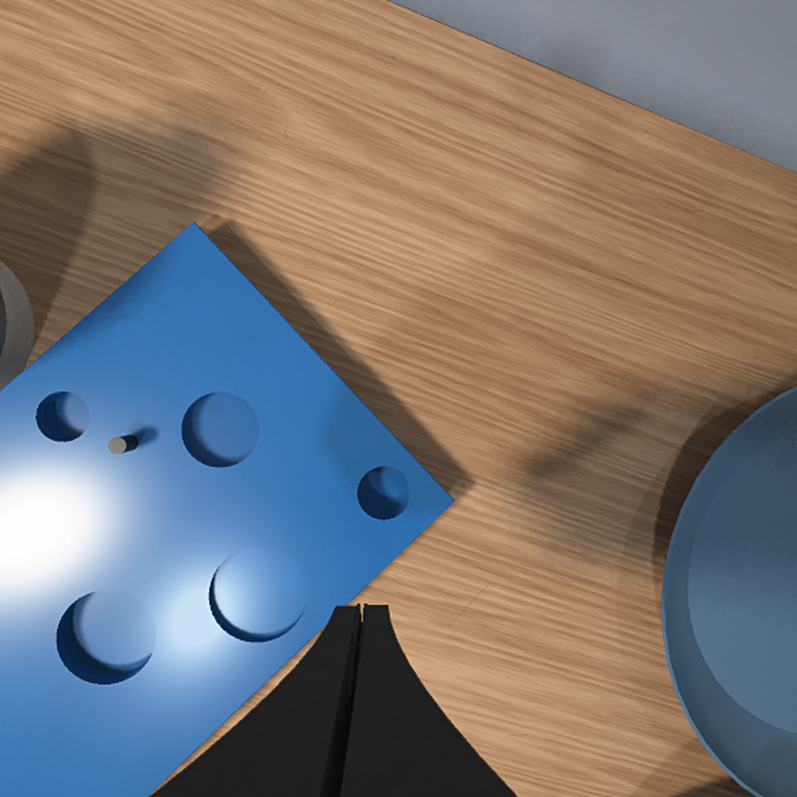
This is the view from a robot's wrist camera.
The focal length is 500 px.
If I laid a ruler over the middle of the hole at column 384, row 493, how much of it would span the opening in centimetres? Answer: 2.0
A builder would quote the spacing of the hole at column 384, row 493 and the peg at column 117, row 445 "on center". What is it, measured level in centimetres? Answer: 9.0
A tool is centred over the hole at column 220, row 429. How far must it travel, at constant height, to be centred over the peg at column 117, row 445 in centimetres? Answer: 3.1
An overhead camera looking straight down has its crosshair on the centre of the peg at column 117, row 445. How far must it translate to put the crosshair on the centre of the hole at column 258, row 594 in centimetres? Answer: 6.9
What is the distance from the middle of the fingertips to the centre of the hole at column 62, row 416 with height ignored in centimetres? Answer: 11.2
